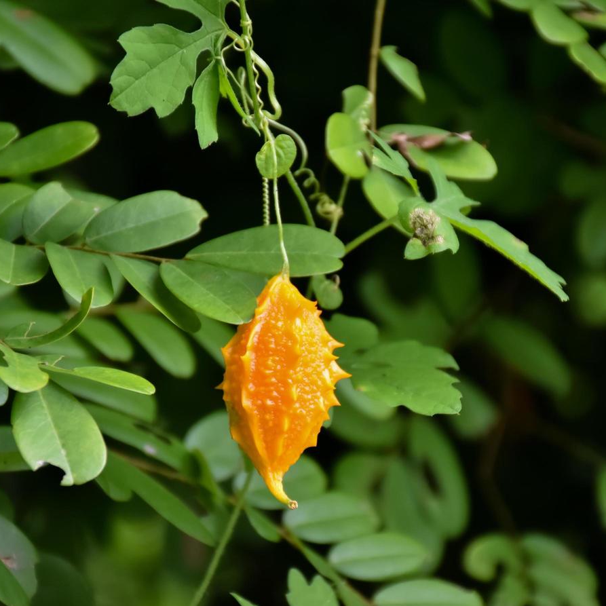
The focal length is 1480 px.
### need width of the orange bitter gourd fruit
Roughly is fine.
3 cm

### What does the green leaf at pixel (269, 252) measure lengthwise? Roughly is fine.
4 cm

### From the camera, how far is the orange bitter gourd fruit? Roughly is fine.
39 cm

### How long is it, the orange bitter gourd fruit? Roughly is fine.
6 cm

